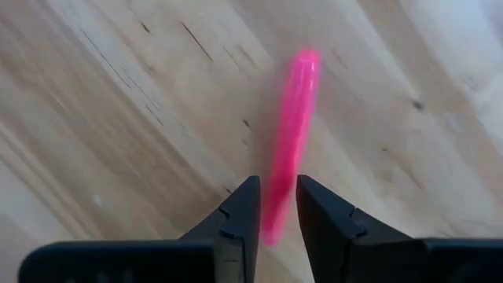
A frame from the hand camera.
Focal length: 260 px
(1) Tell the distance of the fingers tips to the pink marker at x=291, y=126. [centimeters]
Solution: ~2.7 cm
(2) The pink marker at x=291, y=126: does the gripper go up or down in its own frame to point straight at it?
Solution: up
